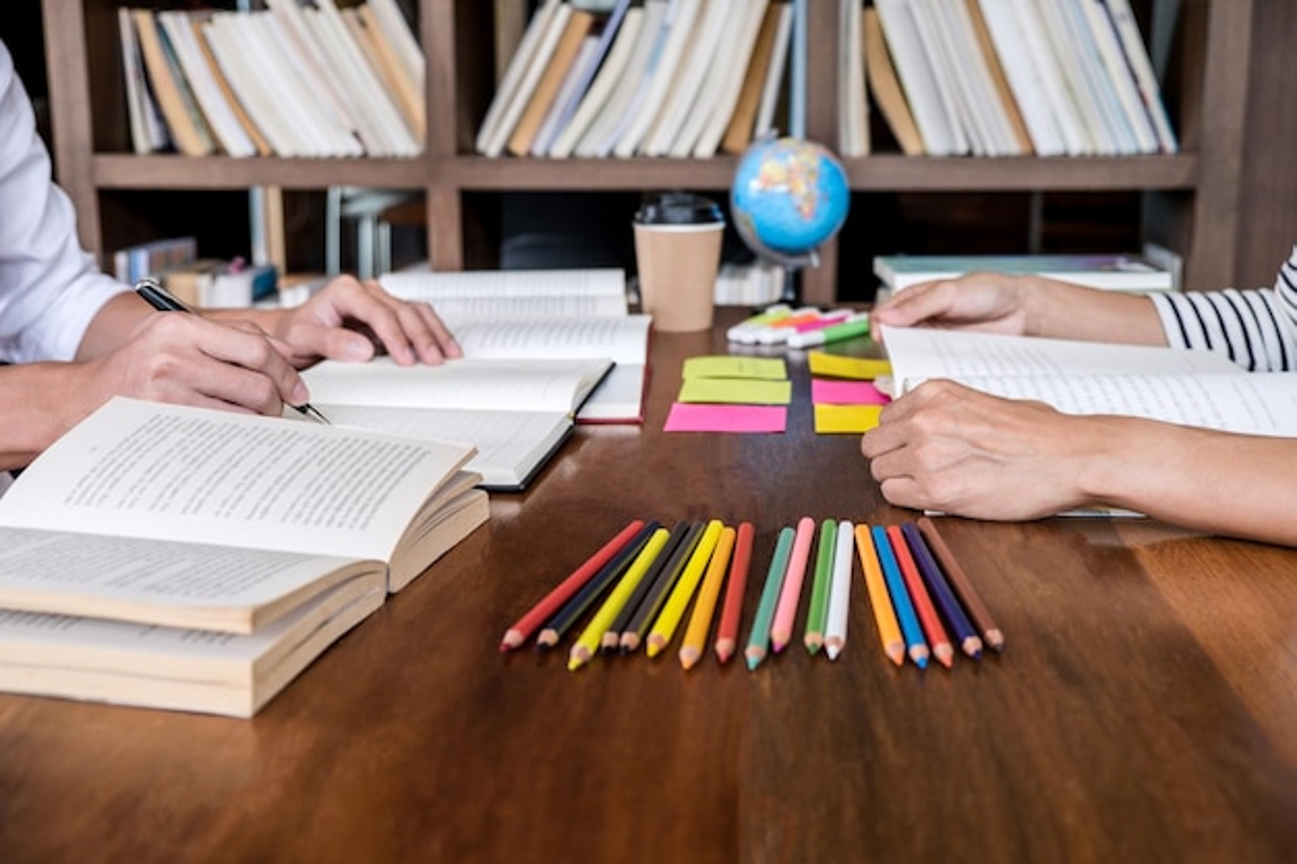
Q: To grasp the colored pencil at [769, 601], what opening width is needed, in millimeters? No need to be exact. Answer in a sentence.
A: I'd say 8 mm.
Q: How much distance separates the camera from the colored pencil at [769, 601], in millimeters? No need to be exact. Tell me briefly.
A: Somewhere near 1089 mm.
